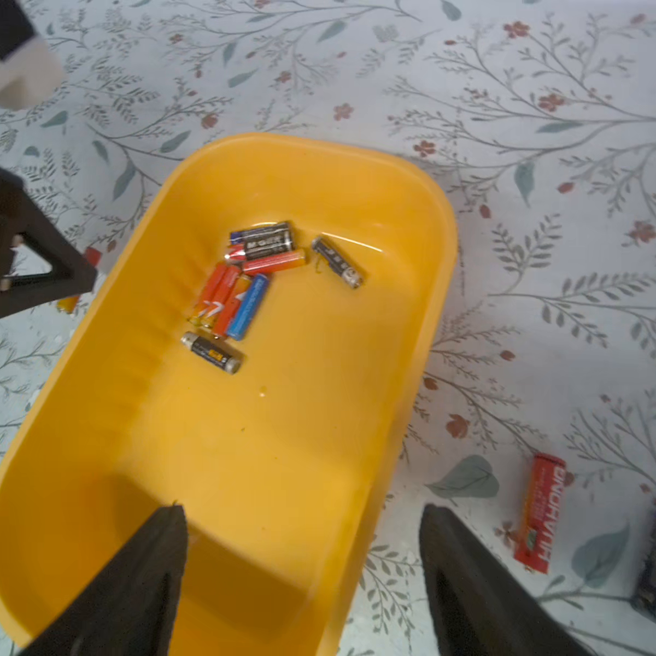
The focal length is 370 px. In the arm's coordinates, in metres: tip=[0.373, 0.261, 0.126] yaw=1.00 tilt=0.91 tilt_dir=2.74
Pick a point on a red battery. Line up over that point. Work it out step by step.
Red battery: at (541, 513)
Spot straight below the gripper: (348, 516)
Gap right in the image ≈ 0.090 m
Gap up in the image ≈ 0.003 m
Image right, in the arm's axes = (cos(yaw), sin(yaw)) = (cos(1.00), sin(1.00)) = (0.540, 0.841)
Image up, in the arm's axes = (-sin(yaw), cos(yaw)) = (-0.841, 0.540)
Move = gap right * image right + gap up * image up = 0.090 * (0.540, 0.841) + 0.003 * (-0.841, 0.540) = (0.046, 0.077) m
Target = tip + move = (0.373, 0.261) + (0.046, 0.077) = (0.419, 0.338) m
Distance to move = sqrt(0.046^2 + 0.077^2) = 0.090 m
Lined up already (within 0.02 m)? 0.090 >= 0.02, so no
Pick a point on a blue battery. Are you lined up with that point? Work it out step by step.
Blue battery: at (238, 326)
Spot straight below the gripper: (348, 516)
Gap right in the image ≈ -0.064 m
Gap up in the image ≈ 0.102 m
Image right, in the arm's axes = (cos(yaw), sin(yaw)) = (cos(1.00), sin(1.00)) = (0.540, 0.841)
Image up, in the arm's axes = (-sin(yaw), cos(yaw)) = (-0.841, 0.540)
Move = gap right * image right + gap up * image up = -0.064 * (0.540, 0.841) + 0.102 * (-0.841, 0.540) = (-0.120, 0.001) m
Target = tip + move = (0.373, 0.261) + (-0.120, 0.001) = (0.253, 0.262) m
Distance to move = sqrt((-0.120)^2 + 0.001^2) = 0.120 m
Lined up (within 0.02 m)? 0.120 >= 0.02, so no
